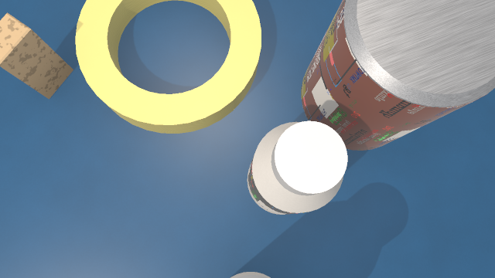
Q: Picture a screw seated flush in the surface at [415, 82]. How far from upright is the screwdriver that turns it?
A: About 0°
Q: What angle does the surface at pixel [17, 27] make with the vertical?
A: About 89°
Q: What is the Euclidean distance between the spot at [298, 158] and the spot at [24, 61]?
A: About 16.1 cm
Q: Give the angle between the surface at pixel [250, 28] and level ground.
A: About 0°
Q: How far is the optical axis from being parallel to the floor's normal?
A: About 12°
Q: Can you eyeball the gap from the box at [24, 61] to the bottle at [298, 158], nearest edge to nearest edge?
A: About 13.3 cm
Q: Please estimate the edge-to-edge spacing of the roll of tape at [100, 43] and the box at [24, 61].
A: About 1.0 cm
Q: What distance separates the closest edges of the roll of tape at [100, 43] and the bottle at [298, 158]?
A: About 3.3 cm
